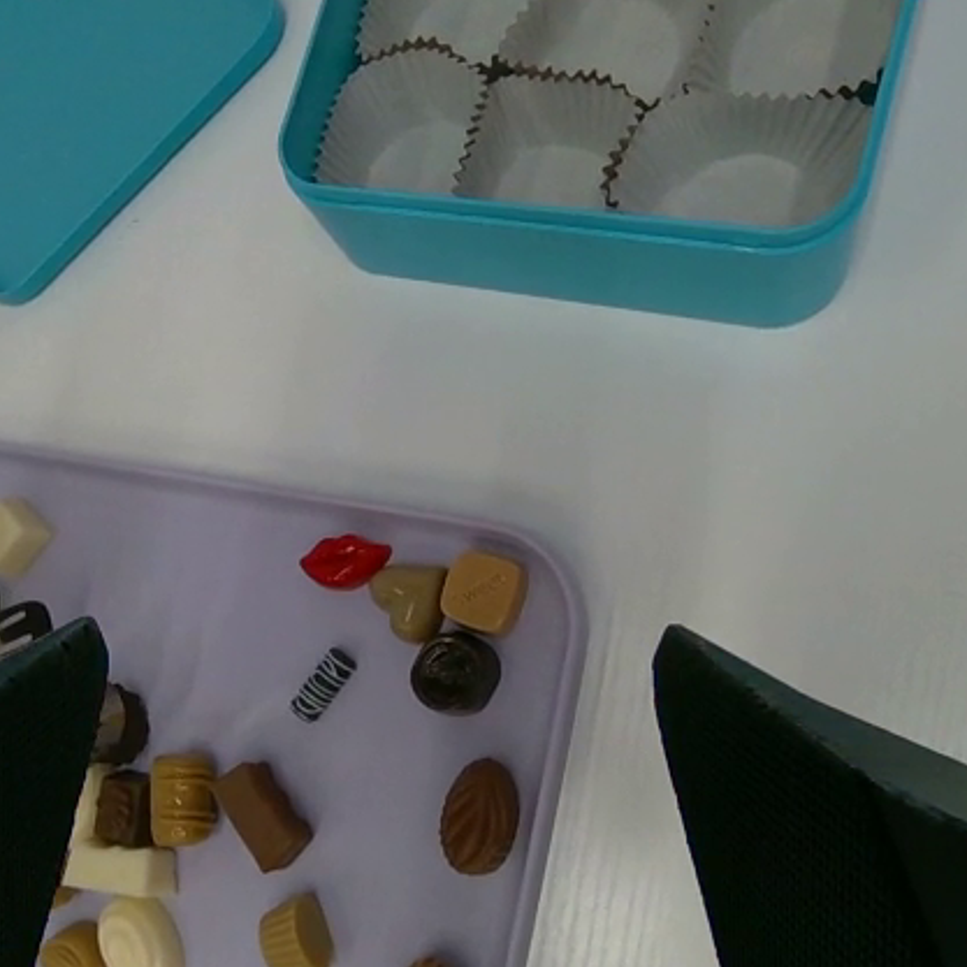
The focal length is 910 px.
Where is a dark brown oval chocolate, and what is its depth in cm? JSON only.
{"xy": [478, 812], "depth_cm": 28.6}
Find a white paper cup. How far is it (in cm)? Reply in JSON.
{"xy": [717, 158], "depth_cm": 30.9}
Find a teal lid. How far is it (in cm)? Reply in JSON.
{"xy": [22, 105], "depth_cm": 43.4}
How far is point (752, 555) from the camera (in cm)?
28.7
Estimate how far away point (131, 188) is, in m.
0.396
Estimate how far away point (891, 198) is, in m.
0.293
